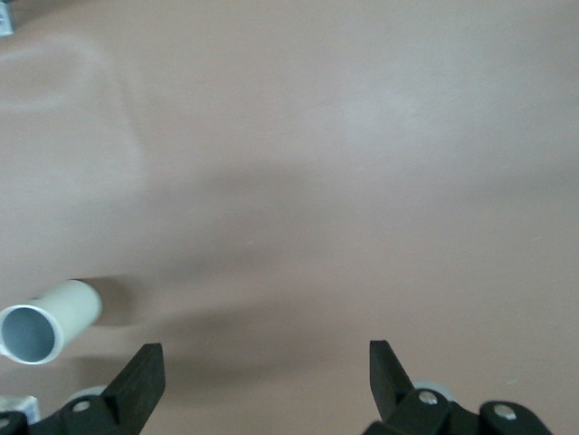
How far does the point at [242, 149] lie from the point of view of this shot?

0.475 m

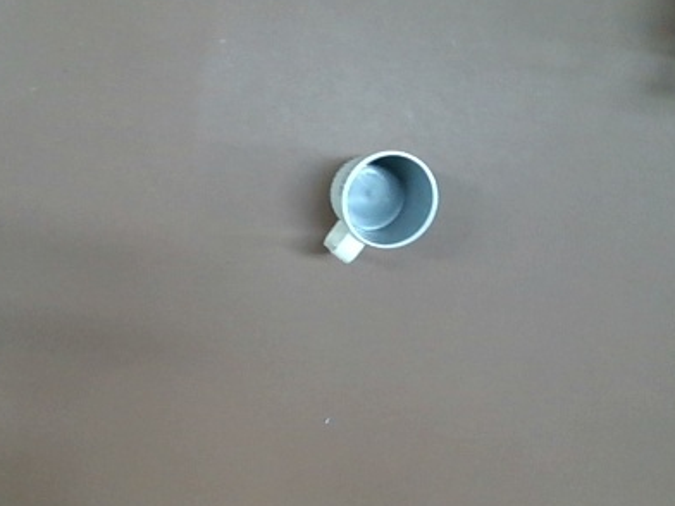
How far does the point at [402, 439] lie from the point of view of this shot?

0.726 m

